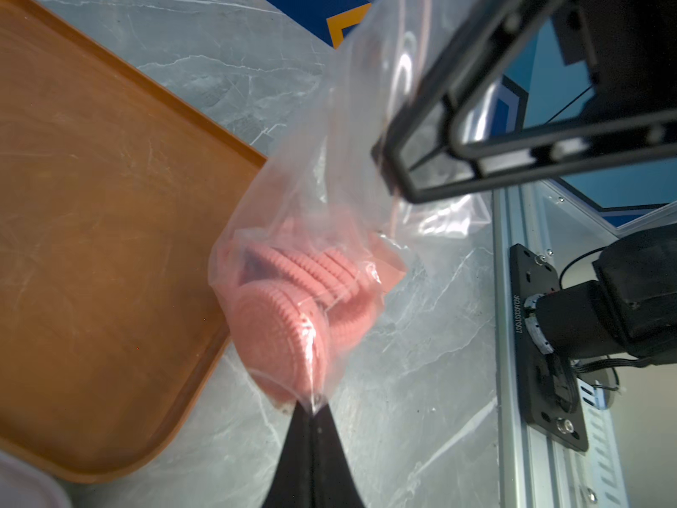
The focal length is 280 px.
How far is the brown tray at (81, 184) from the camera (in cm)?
18.6
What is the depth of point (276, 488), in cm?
6.2
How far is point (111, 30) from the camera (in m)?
0.265
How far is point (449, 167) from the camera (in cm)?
6.4
